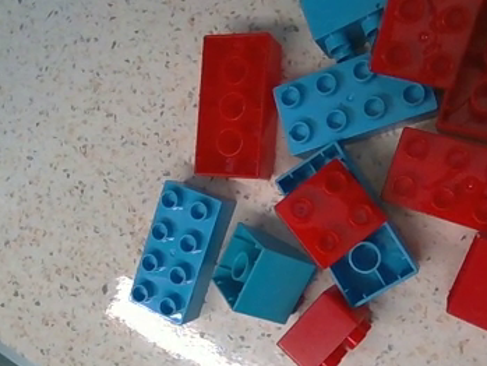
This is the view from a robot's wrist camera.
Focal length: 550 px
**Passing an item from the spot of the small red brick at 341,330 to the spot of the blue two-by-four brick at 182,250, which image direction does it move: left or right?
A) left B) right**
A

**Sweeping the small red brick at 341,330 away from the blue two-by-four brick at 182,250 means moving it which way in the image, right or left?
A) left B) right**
B

